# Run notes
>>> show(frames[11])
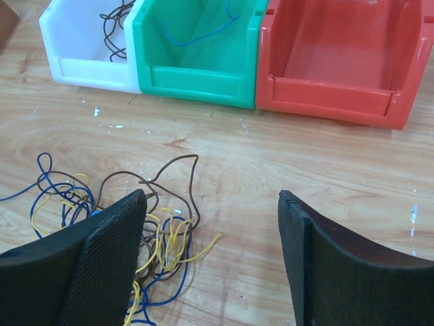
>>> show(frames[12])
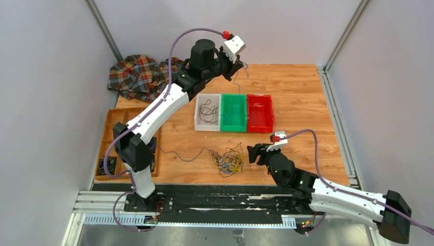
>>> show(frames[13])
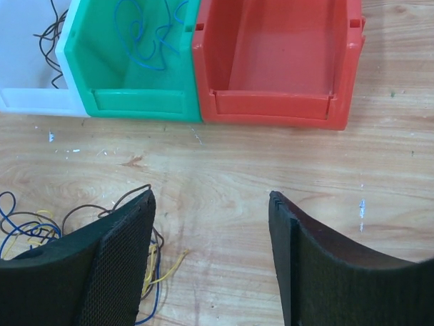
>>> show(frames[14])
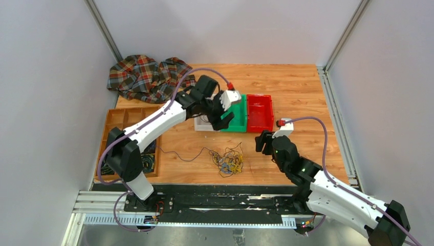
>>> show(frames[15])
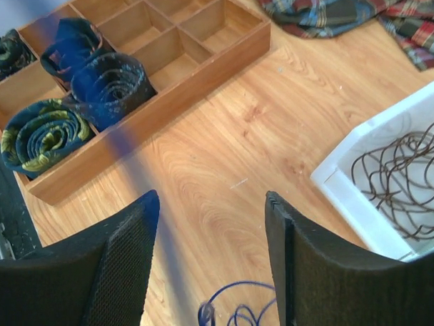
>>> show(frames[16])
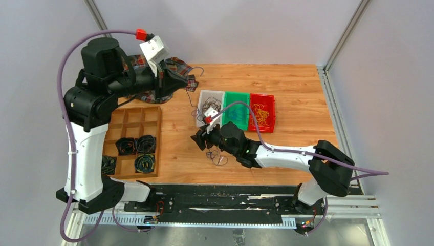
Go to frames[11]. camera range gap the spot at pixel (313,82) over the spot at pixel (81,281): 16cm
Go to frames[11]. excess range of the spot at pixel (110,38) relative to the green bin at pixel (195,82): 12cm
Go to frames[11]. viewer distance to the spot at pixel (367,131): 26cm
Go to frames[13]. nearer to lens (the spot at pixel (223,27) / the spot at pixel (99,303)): the spot at pixel (99,303)
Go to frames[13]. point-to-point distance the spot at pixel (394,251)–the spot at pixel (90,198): 28cm
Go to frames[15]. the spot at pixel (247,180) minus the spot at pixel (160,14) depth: -9cm
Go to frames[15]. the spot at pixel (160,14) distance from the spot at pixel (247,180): 27cm
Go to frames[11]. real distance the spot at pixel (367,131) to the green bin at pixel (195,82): 16cm
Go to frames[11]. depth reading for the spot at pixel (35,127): 37cm
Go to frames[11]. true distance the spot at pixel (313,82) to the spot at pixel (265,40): 5cm
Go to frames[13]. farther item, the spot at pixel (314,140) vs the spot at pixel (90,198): the spot at pixel (90,198)
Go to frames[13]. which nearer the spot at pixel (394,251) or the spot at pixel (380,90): the spot at pixel (394,251)
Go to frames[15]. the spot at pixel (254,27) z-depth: 42cm
